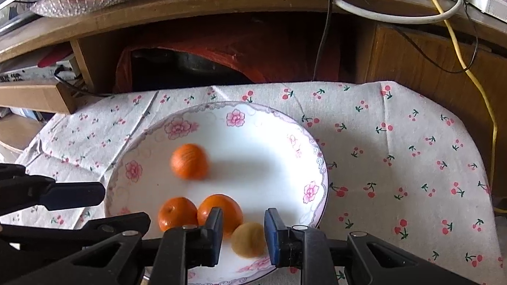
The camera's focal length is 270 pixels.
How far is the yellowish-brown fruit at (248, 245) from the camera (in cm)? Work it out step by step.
Physical size ≈ 2.5 cm
Edges: (246, 222), (250, 258)
Apparent size = √((250 - 246)² + (258 - 222)²) = 36 px
Depth = focal length · physical size / apparent size = 270 · 2.5 / 36 = 18.8 cm
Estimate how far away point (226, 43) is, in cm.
35.2
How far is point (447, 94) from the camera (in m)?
0.254
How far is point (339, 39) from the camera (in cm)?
42.8
